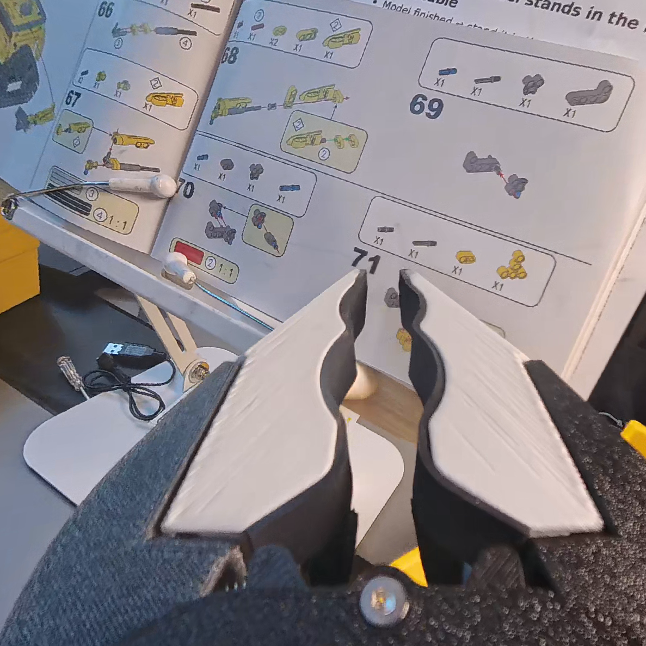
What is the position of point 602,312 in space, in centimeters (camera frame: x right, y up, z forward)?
(9.2, 0.4, 12.9)

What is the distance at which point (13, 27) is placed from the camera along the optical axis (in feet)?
0.849

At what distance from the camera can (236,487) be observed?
0.236 feet

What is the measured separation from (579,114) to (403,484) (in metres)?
0.273

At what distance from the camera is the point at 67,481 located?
0.304m

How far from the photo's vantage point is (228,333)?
181mm

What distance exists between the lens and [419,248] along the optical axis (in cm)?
15.7

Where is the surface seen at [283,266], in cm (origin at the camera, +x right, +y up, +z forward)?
(-1.3, 2.3, 18.3)

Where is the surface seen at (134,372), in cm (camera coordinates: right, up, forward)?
(-15.1, -4.1, 40.1)

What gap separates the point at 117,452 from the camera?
32.5cm

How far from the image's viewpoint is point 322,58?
17.8 cm

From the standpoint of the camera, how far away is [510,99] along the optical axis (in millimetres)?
143

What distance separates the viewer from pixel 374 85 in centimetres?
16.7
